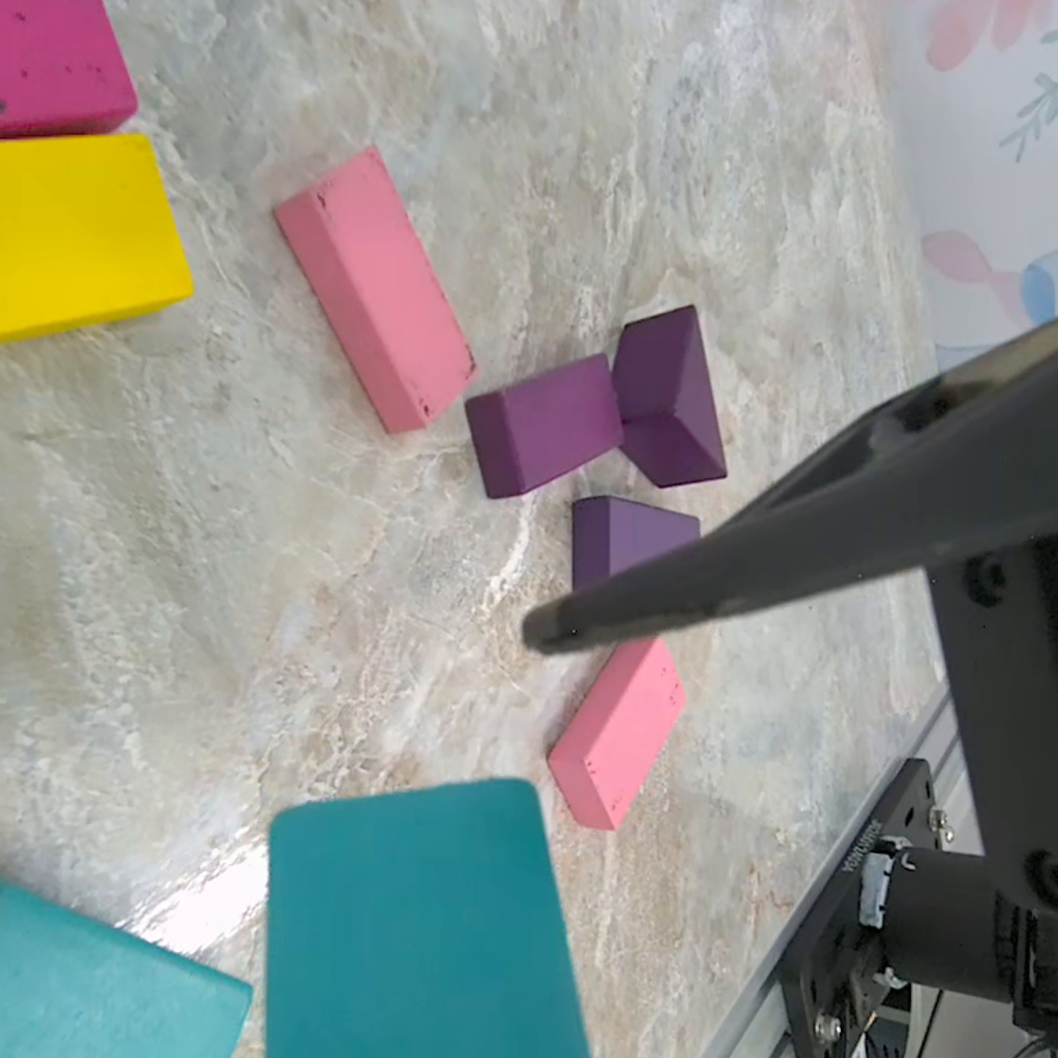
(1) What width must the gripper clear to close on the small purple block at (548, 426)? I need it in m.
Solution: about 0.029 m
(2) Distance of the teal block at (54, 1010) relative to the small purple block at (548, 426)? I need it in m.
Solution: about 0.191 m
